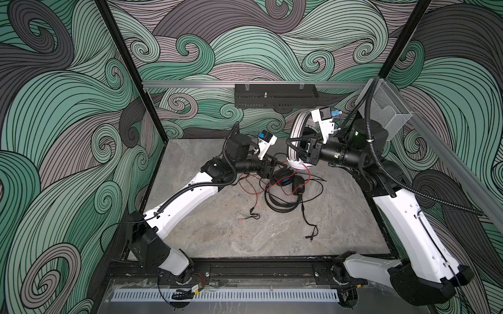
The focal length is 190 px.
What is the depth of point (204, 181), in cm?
49.4
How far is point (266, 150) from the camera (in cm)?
61.5
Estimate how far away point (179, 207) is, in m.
0.451
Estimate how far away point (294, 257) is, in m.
0.817
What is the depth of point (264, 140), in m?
0.606
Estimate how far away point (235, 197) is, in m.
0.982
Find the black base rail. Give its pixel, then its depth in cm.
(288, 269), 76.6 cm
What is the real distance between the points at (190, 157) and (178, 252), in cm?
65.8
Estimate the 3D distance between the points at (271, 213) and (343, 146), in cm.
55.3
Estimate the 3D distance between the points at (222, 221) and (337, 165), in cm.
72.7
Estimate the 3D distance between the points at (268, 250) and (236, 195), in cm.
29.8
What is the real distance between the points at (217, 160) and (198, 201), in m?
0.133
